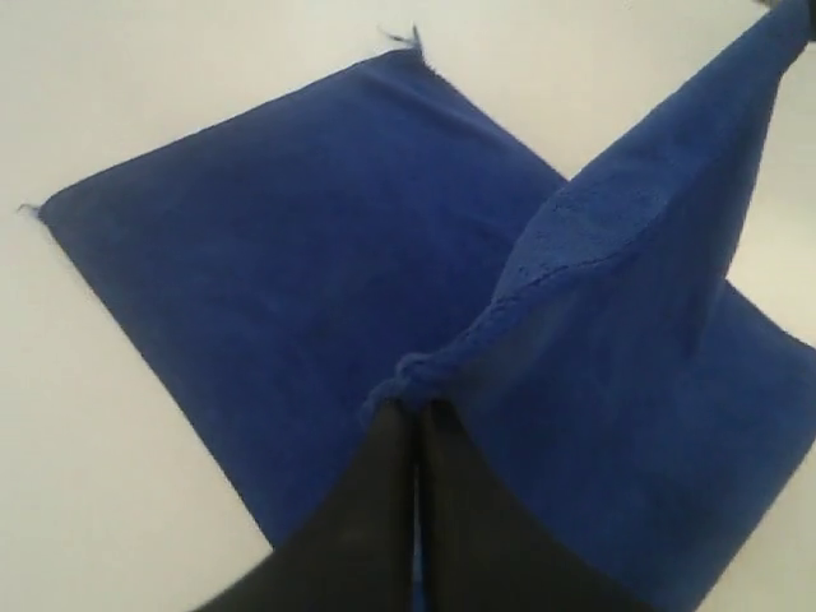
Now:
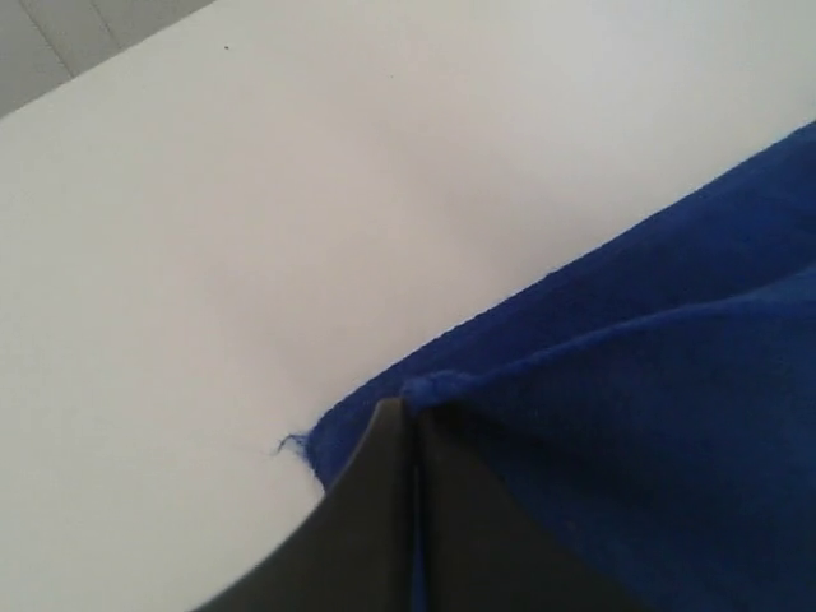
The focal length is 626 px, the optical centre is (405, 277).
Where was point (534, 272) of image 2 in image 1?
[192, 123]
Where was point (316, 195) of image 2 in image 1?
[52, 83]
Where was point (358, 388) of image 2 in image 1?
[72, 179]
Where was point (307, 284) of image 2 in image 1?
[42, 130]
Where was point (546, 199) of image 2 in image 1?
[205, 87]
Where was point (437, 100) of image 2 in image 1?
[143, 33]
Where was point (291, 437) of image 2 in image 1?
[26, 205]
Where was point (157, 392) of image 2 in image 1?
out of view
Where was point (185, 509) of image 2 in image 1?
out of view
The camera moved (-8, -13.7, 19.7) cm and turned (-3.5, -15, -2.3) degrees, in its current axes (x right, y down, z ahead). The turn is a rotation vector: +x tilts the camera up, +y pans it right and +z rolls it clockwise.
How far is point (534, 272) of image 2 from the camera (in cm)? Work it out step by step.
Match in image 1: (192, 123)
Lens distortion: small
With the camera's turn undone = (192, 123) rotated by (3.5, 15, 2.3) degrees = (368, 86)
Parallax in y = 86 − 272 = -186 px
Pixels from centre = 86 − 277 = -191 px
Depth = (focal length × move down − pixels from centre × move ahead) ÷ parallax = (626 × (-13.7) − (-191) × 19.7) ÷ (-186) = (-8576.2 − (-3762.7)) ÷ (-186) = -4813.5 ÷ (-186) = 25.9 cm
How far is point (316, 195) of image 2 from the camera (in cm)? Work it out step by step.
Match in image 1: (52, 83)
Lens distortion: small
With the camera's turn undone = (52, 83) rotated by (3.5, 15, 2.3) degrees = (247, 52)
Parallax in y = 52 − 195 = -143 px
Pixels from centre = 52 − 277 = -225 px
Depth = (focal length × move down − pixels from centre × move ahead) ÷ parallax = (626 × (-13.7) − (-225) × 19.7) ÷ (-143) = (-8576.2 − (-4432.5)) ÷ (-143) = -4143.7 ÷ (-143) = 29.0 cm
